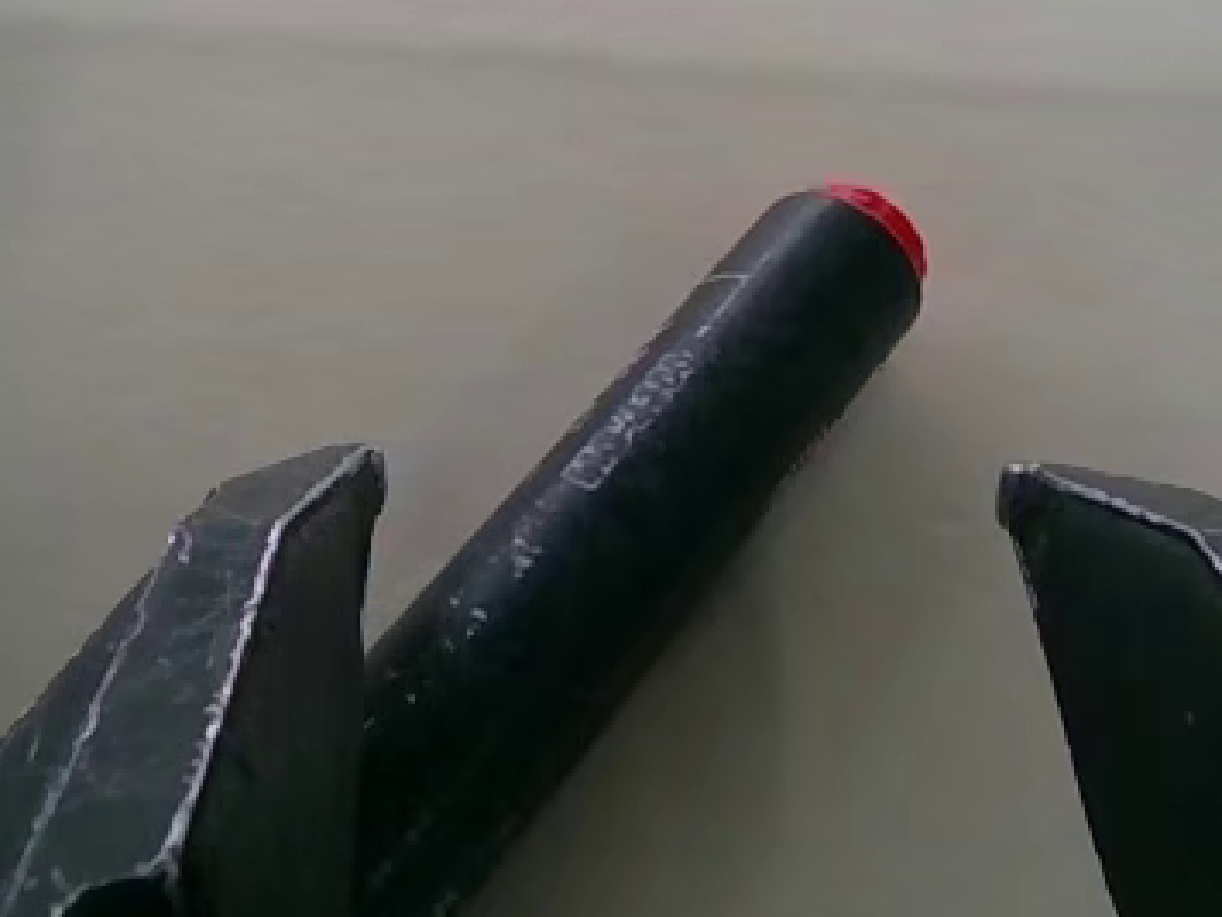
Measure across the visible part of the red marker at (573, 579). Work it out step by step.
Physical size ≈ 1.8 cm
Edge pixels: (491, 515), (661, 648)
Size in pixels = √((661 - 491)² + (648 - 515)²) = 216 px
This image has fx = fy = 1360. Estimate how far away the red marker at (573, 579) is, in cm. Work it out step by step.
Depth = focal length · physical size / size in pixels = 1360 · 1.8 / 216 = 11.3 cm
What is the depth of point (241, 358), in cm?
12.9
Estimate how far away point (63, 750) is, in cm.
6.3
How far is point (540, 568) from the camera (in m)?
0.111
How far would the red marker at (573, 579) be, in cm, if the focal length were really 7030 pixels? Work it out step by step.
Depth = focal length · physical size / size in pixels = 7030 · 1.8 / 216 = 58.6 cm
